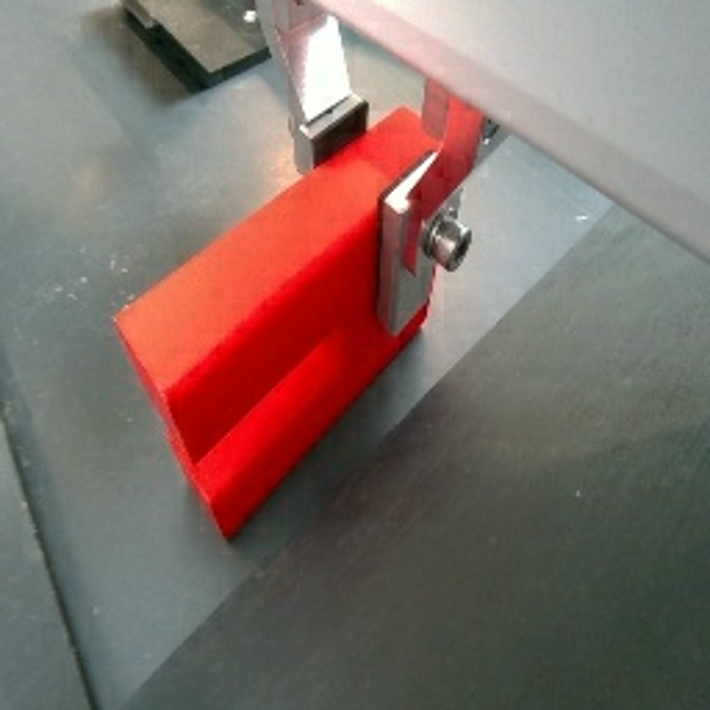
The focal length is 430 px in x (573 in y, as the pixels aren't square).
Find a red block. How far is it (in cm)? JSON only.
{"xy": [256, 345], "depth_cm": 11.1}
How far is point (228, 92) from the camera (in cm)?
26.2
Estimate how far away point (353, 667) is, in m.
0.076
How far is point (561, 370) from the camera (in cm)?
11.7
